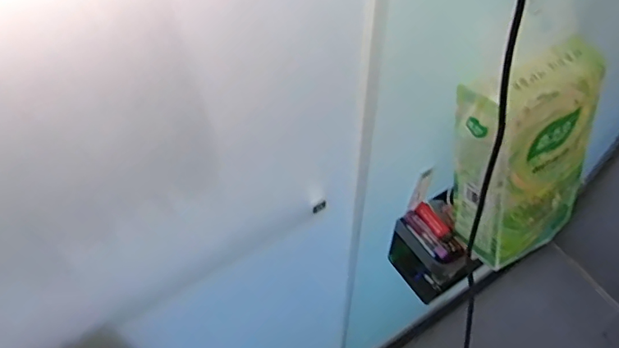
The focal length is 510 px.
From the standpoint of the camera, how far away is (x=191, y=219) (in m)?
1.398

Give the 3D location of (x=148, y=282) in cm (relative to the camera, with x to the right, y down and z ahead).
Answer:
(-43.3, 29.2, 137.4)

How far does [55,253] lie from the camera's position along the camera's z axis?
47.45 inches

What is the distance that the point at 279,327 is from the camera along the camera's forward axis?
1.481 meters

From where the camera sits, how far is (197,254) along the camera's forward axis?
1.419 m

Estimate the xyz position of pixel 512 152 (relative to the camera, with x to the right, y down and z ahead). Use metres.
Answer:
(0.233, -0.025, 0.587)

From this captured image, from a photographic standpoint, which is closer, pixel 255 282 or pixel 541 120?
pixel 541 120

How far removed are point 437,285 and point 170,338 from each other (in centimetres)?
83.0

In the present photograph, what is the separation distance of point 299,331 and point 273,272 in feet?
0.627

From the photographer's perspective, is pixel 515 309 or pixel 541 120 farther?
pixel 515 309

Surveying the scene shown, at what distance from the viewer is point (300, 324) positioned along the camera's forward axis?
1484 millimetres

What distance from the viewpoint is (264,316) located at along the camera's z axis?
1479 millimetres

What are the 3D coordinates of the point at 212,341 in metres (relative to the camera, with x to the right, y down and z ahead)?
(-0.273, 0.468, 1.435)

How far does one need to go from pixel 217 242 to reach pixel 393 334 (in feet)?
1.908

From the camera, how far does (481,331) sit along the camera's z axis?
174.4 cm

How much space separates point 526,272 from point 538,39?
1.377m

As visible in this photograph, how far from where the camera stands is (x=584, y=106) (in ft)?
1.982

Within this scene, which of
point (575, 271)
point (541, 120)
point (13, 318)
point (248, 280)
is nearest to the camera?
point (541, 120)

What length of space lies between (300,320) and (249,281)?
18.8 cm

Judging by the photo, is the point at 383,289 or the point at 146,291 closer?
the point at 146,291

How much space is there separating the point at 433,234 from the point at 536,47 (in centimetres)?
31.6

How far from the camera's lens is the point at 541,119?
0.571 m

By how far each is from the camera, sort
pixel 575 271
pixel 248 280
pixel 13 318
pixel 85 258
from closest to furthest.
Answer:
pixel 13 318
pixel 85 258
pixel 248 280
pixel 575 271
